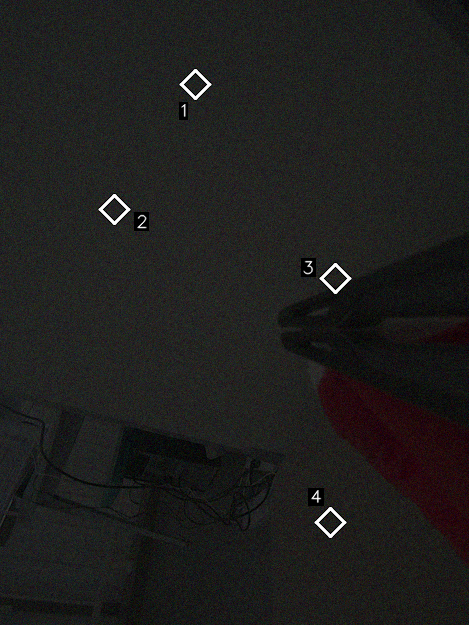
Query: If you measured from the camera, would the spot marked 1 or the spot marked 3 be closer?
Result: The spot marked 1
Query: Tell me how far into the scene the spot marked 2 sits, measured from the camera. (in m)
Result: ~0.518 meters
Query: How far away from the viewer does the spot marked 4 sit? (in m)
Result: ~0.368 meters
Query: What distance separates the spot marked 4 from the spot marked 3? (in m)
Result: ~0.389 meters
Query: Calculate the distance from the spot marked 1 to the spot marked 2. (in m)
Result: ~0.210 meters
